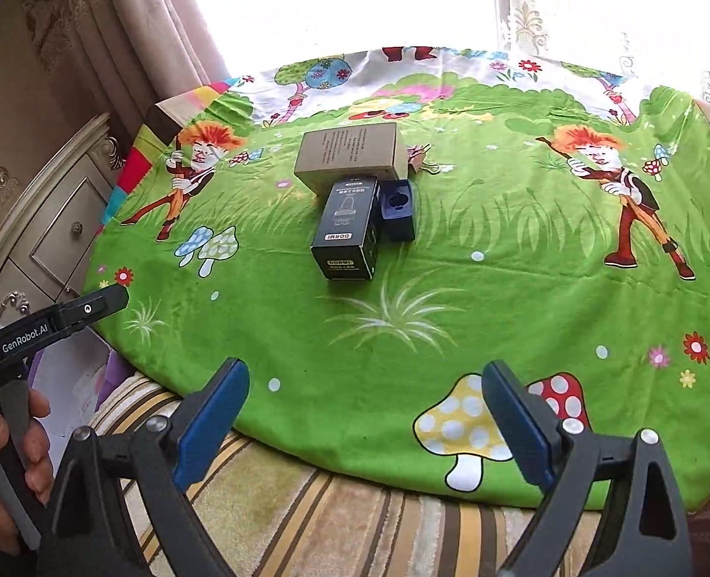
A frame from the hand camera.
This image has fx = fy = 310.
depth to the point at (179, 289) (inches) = 11.2
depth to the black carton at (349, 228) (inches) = 8.5
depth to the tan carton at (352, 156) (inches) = 9.8
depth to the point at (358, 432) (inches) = 6.7
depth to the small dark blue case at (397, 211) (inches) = 9.3
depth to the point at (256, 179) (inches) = 14.6
